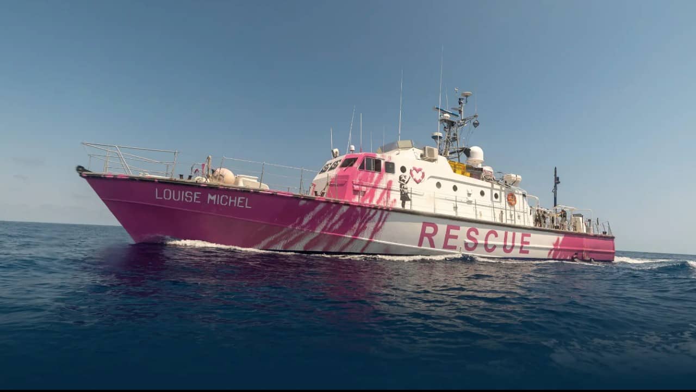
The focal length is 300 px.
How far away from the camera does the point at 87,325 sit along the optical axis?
3518 mm

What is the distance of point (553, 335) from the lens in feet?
12.9

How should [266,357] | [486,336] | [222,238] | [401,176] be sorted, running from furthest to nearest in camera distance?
[401,176] > [222,238] > [486,336] > [266,357]

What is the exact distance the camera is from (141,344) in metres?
3.06

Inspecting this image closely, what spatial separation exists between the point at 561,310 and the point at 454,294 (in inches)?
70.5

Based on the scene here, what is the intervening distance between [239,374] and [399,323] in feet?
7.41

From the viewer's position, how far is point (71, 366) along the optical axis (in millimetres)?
2576

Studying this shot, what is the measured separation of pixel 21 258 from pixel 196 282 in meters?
6.95

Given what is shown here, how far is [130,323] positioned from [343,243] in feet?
25.3

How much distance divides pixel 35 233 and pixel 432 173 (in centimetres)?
2943

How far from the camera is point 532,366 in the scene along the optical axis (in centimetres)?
293

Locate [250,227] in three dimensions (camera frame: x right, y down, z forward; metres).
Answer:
(-3.34, 1.09, 10.12)

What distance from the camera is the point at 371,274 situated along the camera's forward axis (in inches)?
302

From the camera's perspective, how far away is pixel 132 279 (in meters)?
5.80

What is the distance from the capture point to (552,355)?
127 inches

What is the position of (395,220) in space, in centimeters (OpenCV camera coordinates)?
(182, 96, 1145)

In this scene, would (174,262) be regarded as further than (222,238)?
No

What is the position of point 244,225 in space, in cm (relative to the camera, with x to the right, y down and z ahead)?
(-351, 101, 1009)

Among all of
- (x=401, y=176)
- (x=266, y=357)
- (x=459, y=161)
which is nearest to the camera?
(x=266, y=357)

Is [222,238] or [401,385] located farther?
[222,238]

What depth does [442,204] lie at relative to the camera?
1300 centimetres

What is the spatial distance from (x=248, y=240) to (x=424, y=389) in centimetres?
881

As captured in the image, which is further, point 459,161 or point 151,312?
point 459,161
